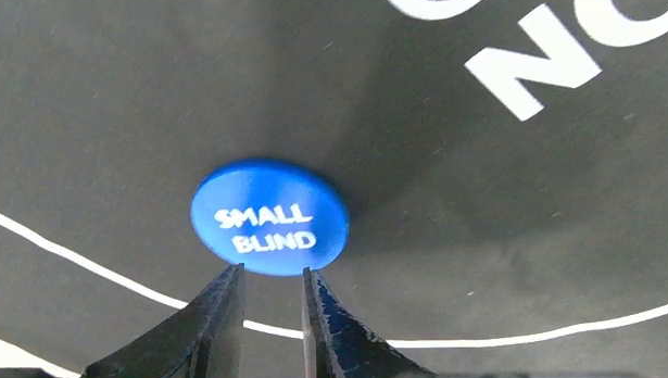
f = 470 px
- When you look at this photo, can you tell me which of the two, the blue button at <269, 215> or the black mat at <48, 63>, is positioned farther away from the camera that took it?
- The blue button is the more distant one.
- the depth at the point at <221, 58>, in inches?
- I'd say 4.3 inches.
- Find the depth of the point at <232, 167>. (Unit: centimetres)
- I'd estimate 13.1 centimetres.
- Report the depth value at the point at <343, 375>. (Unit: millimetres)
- 68 millimetres, roughly.
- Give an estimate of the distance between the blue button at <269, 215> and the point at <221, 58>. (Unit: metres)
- Best guess: 0.050 metres.
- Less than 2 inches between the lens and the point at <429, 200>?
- no
